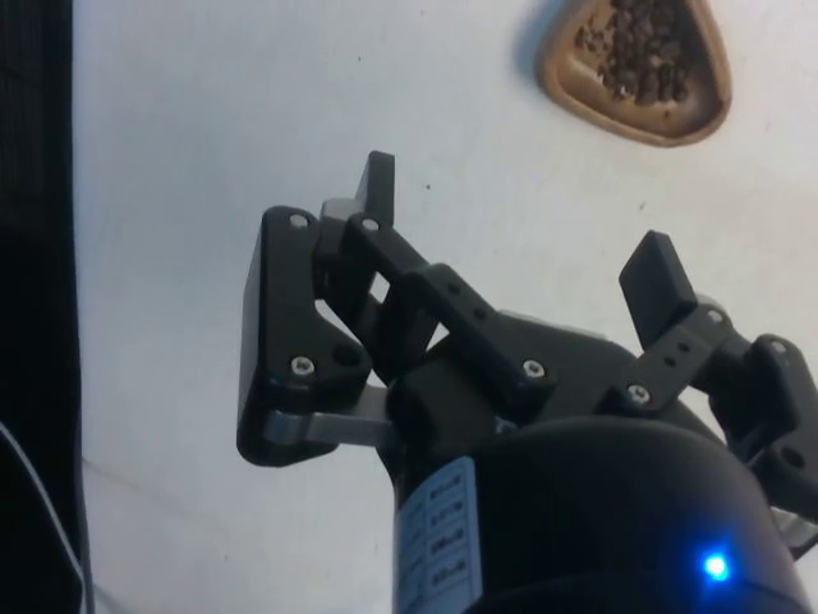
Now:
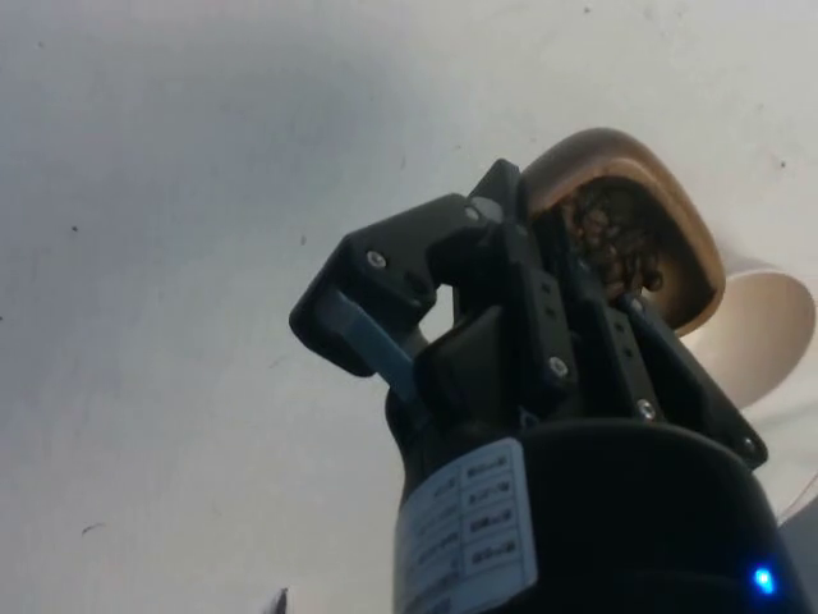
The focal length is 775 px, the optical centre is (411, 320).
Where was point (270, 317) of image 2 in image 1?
[594, 283]
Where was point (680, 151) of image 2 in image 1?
out of view
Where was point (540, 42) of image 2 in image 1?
out of view
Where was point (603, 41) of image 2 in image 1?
out of view
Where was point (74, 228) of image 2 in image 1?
[426, 191]
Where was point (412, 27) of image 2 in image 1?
out of view
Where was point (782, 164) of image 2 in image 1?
out of view
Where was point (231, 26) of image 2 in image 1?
out of view
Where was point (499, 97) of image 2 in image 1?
out of view
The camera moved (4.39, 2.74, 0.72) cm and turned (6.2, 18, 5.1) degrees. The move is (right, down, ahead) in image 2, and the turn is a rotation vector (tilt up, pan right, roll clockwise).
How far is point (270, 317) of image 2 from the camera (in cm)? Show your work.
In image 1: (594, 283)
Lens distortion: small
Corrected for the turn = (594, 283) rotated by (-6.2, -18, -5.1) degrees = (347, 362)
Shift in x = 347 − 270 = 77 px
Pixels from centre = 347 − 411 = -64 px
Depth = (focal length × move right − pixels from centre × move ahead) / shift = (775 × 4.39 − (-64) × 0.72) / 77 = (3402.25 − (-46.08)) / 77 = 3448.33 / 77 = 44.8 cm
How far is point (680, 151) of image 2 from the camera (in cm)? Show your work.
In image 1: out of view, so can't triangulate
Estimated depth ≈ 45.9 cm
